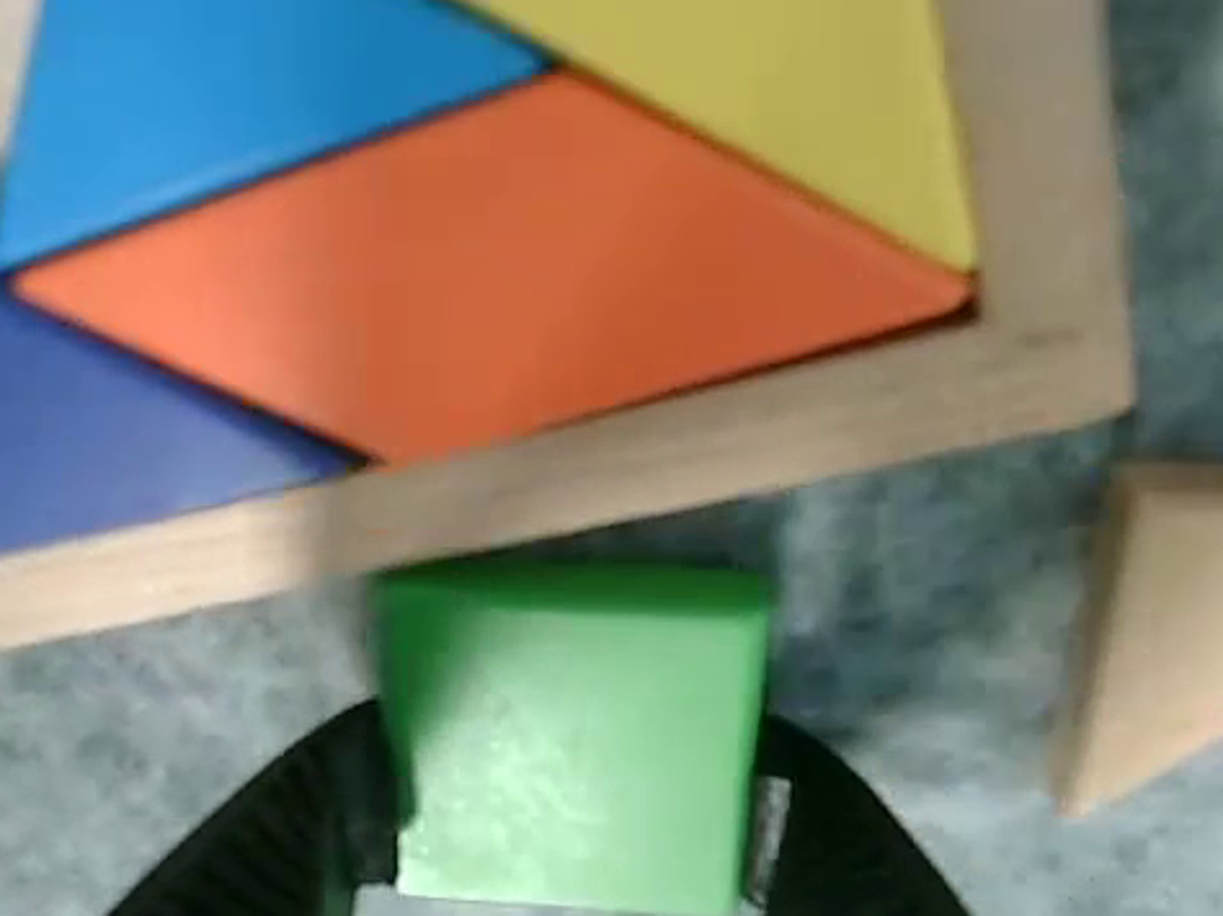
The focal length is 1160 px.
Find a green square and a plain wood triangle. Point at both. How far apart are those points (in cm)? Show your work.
Green square: at (568, 703), depth ≈ 10.4 cm
Plain wood triangle: at (1221, 612), depth ≈ 9.8 cm
Gap across the image ≈ 5.5 cm
Depth gap = 10.4 - 9.8 = 0.6 cm
Distance = sqrt(gap across the image^2 + depth gap^2) = sqrt(5.5^2 + 0.6^2) = 5.5 cm
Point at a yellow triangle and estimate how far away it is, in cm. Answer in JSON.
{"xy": [775, 27], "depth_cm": 8.0}
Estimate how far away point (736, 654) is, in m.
0.10
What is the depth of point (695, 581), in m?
0.10
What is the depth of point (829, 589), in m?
0.11
